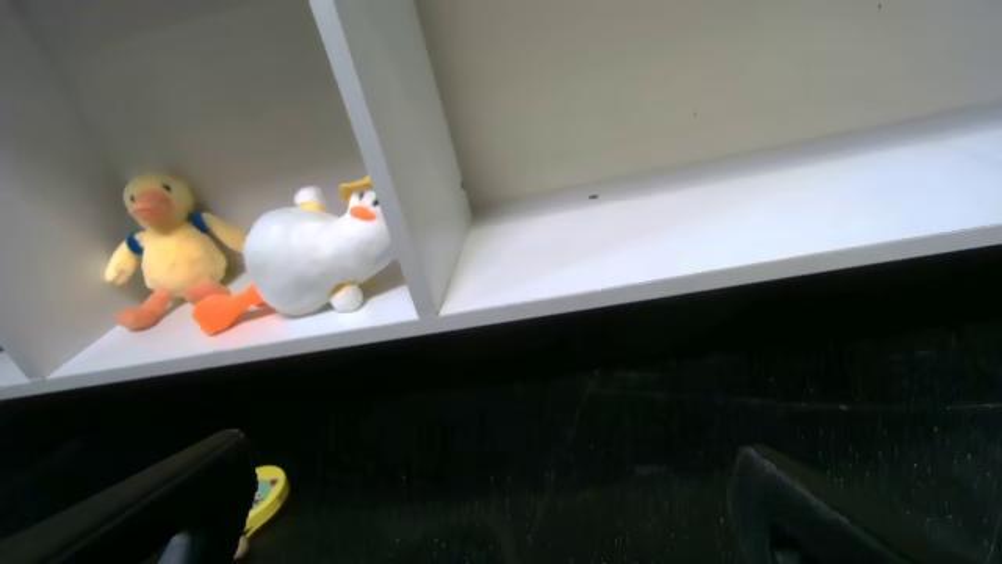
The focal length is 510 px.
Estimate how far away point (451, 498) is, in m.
0.305
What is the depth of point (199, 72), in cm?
42.5
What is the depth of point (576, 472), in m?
0.301
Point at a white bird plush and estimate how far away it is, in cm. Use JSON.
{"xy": [315, 251], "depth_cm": 34.0}
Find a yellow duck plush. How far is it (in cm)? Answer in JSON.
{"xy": [173, 245], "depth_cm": 43.1}
